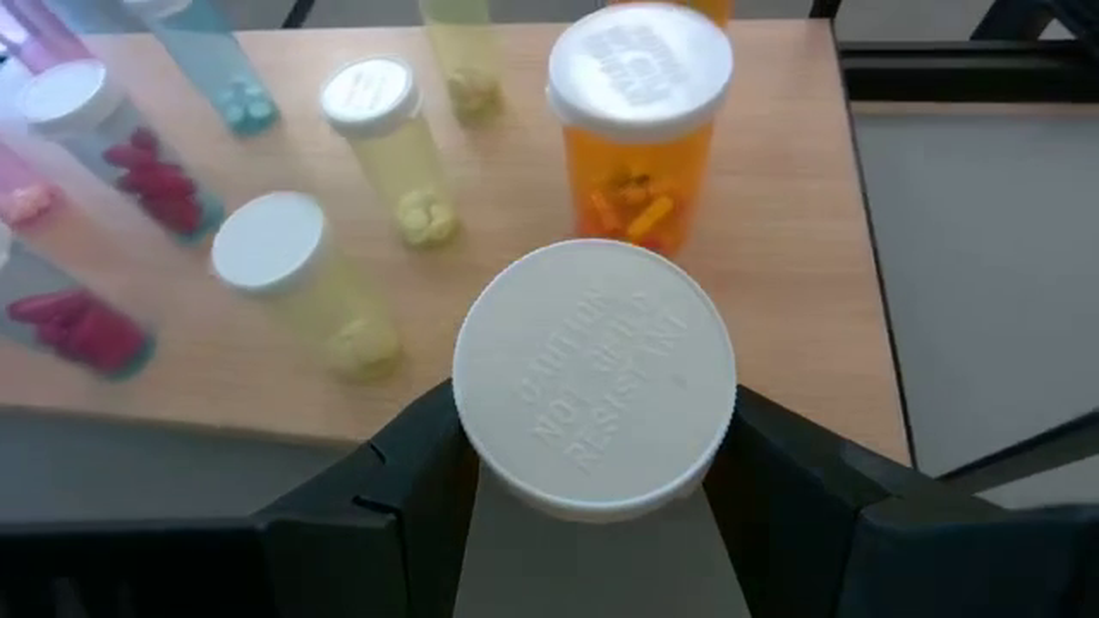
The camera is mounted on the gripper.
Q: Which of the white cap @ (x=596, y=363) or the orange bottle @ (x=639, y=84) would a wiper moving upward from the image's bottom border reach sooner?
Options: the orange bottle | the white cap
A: the white cap
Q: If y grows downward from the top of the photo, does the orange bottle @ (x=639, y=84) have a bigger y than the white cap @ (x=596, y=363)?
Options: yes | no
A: no
